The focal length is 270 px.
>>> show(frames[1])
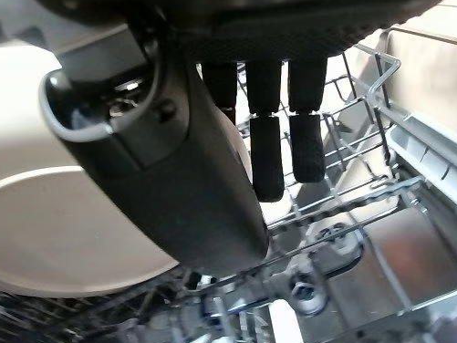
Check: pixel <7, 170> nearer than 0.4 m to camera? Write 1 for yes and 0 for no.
1

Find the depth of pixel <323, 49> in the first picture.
0.083 m

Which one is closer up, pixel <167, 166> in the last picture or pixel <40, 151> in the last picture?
pixel <167, 166> in the last picture

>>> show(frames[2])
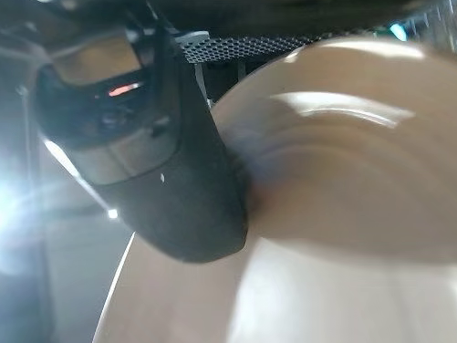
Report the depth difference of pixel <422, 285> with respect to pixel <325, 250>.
-0.027 m

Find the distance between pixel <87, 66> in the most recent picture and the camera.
0.073 m

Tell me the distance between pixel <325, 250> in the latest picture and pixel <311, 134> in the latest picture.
0.048 m

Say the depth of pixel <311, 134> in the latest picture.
0.106 m

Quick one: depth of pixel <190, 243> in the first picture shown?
0.077 m

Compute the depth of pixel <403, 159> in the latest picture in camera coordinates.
0.087 m

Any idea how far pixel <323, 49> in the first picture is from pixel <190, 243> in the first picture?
0.070 m

